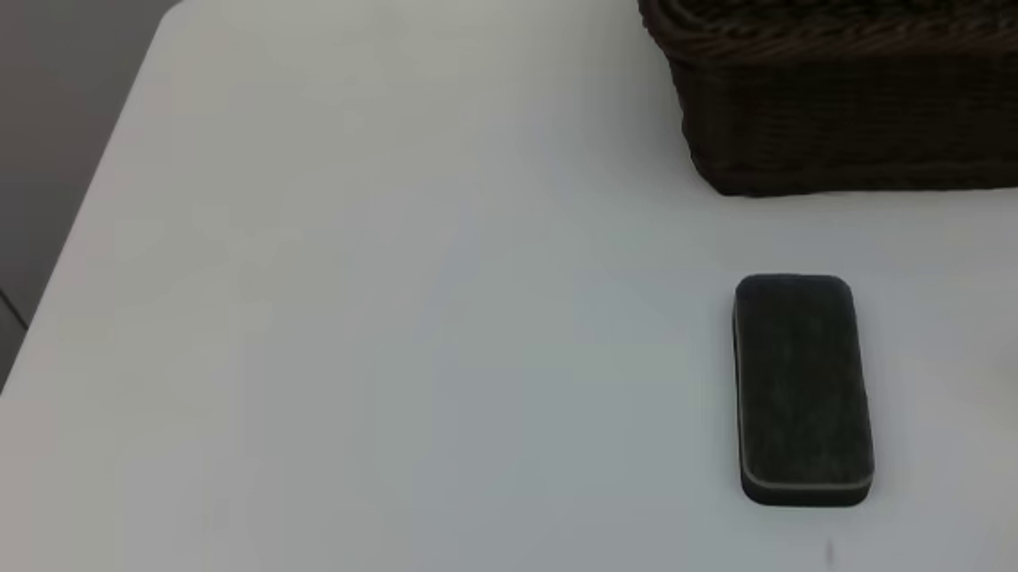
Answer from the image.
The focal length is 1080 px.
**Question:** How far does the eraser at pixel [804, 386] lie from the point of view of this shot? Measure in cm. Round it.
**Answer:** 44 cm

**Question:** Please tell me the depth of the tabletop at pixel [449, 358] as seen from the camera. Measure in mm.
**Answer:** 472 mm

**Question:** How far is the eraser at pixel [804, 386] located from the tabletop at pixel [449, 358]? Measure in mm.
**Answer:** 152 mm

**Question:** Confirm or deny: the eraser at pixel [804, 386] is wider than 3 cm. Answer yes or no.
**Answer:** yes

